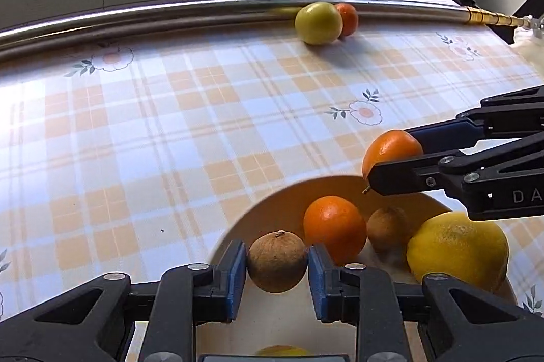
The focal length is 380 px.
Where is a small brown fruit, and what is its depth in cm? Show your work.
Position in the image: (277, 255)
Opposite edges: (277, 231), (277, 293)
Size in the image = 293 − 231 = 62 px
True size ≈ 2.4 cm
Depth = focal length × true size / size in the image = 380 × 2.4 / 62 = 14.7 cm
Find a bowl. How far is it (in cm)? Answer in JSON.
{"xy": [269, 320], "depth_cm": 18.8}
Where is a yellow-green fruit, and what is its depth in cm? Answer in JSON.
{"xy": [458, 246], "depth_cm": 18.3}
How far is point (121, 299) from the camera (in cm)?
8.1
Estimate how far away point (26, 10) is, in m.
1.052
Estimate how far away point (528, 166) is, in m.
0.133
